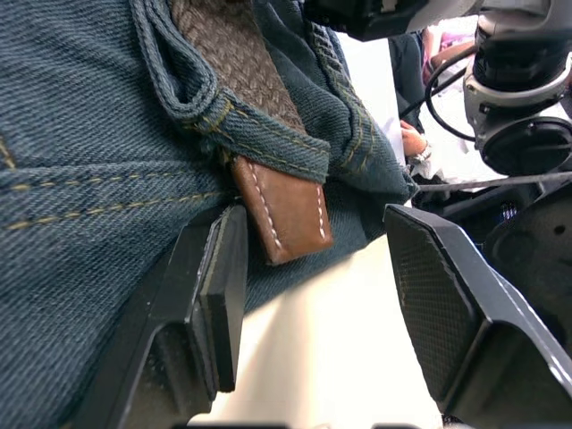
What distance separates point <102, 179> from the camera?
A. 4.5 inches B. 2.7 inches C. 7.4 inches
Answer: B
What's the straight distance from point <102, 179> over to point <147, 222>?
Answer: 0.5 inches
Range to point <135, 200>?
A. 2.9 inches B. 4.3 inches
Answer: A
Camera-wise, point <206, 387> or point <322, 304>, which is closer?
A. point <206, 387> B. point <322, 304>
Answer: A
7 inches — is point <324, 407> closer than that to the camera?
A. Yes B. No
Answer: A
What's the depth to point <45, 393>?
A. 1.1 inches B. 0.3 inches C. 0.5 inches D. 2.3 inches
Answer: D
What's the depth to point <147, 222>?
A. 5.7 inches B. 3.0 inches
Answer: B
